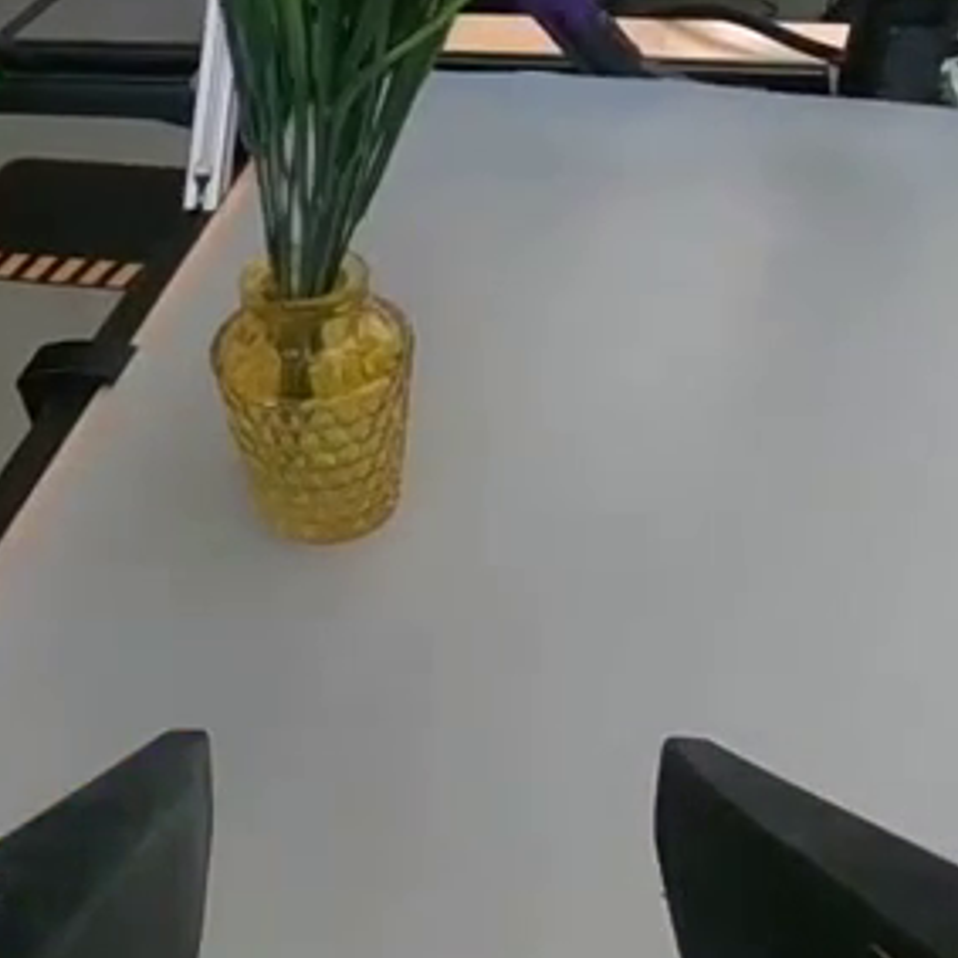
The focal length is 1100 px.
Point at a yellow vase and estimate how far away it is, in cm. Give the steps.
Position in the image: (309, 353)
Endpoints: (225, 401), (407, 401)
Size in the image = 407 - 225 = 182 px
Physical size ~ 6.6 cm
Depth = focal length * physical size / size in the image = 1100 * 6.6 / 182 = 39.9 cm
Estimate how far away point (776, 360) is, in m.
0.482
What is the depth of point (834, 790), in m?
0.337
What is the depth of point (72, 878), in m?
0.072
